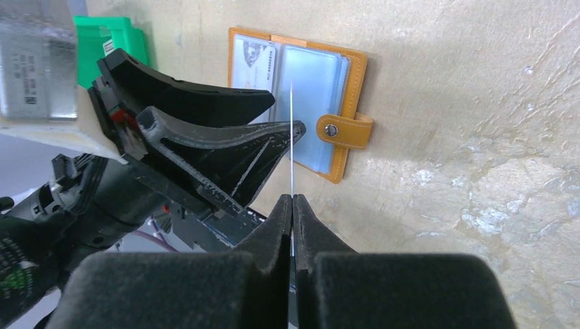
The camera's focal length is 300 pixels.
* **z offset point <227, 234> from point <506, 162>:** 9 inches.
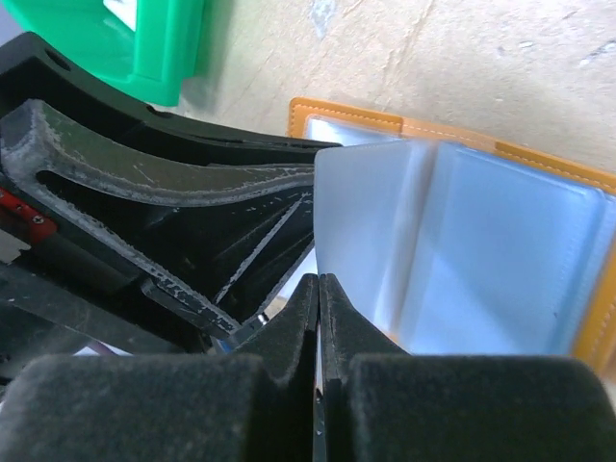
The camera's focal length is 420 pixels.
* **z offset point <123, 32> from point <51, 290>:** 9 inches.
